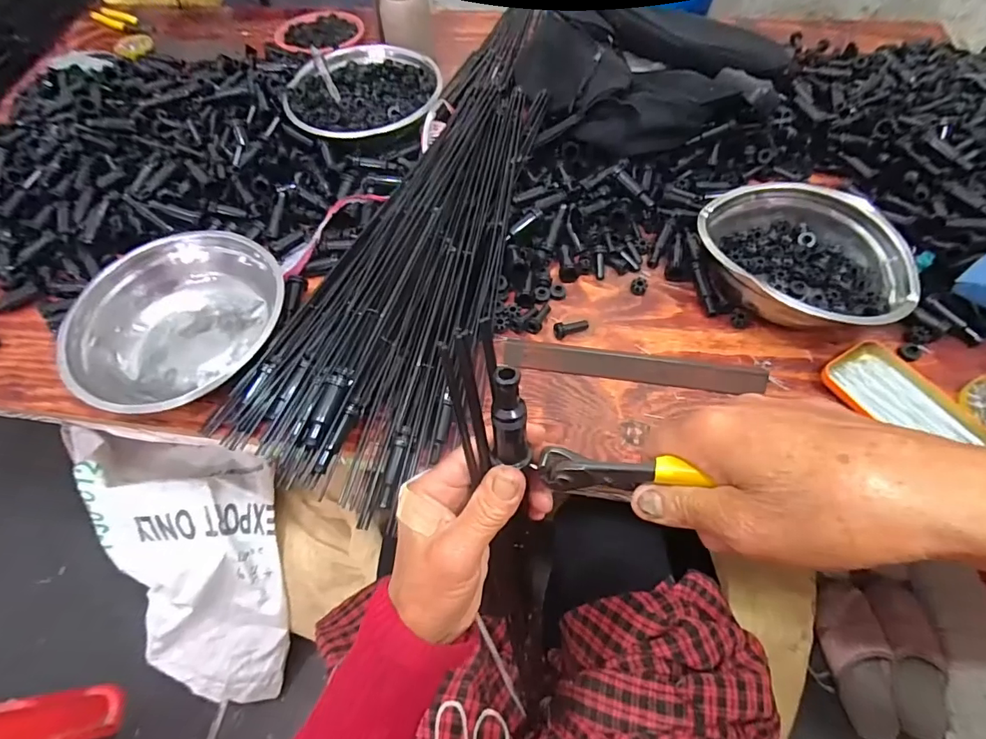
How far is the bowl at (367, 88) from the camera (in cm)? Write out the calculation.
Opposite edges: (282, 105), (442, 78)
Physical size ≈ 23.8 cm
Size in the image = sqrt((442 - 282)^2 + (105 - 78)^2) = 162 px
Focal length ≈ 480 px
Distance from the camera = focal length * physical size / size in the image = 480 * 23.8 / 162 = 70.5 cm
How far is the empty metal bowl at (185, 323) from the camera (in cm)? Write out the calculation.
Opposite edges: (61, 380), (281, 269)
Physical size ≈ 26.2 cm
Size in the image = sqrt((281 - 61)^2 + (380 - 269)^2) = 246 px
Distance from the camera = focal length * physical size / size in the image = 480 * 26.2 / 246 = 51.1 cm
